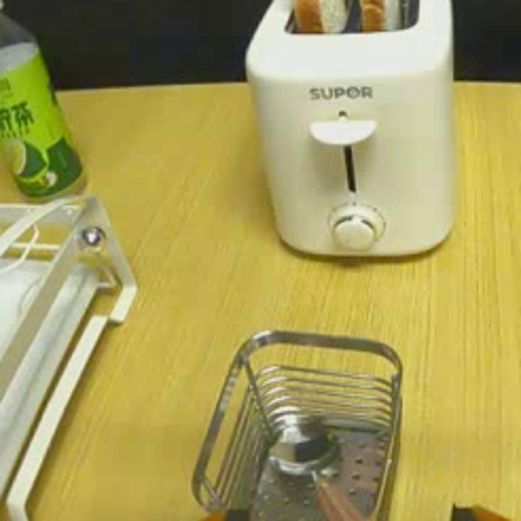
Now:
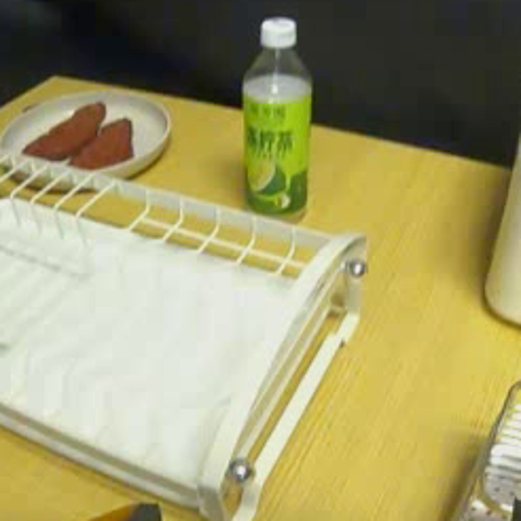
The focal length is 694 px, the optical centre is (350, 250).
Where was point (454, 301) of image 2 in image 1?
[247, 246]
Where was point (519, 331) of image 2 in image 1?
[325, 262]
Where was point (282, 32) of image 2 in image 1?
out of view
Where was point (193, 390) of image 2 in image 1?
out of view
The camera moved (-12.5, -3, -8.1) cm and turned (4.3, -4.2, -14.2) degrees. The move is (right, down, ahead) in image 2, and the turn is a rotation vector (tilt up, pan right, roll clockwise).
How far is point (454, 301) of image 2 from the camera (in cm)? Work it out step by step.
Same point in image 1: (247, 246)
Lens distortion: too large to triangulate
Depth: about 56.5 cm
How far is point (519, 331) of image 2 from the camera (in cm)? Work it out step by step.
Same point in image 1: (325, 262)
Lens distortion: too large to triangulate
Depth: about 53.6 cm
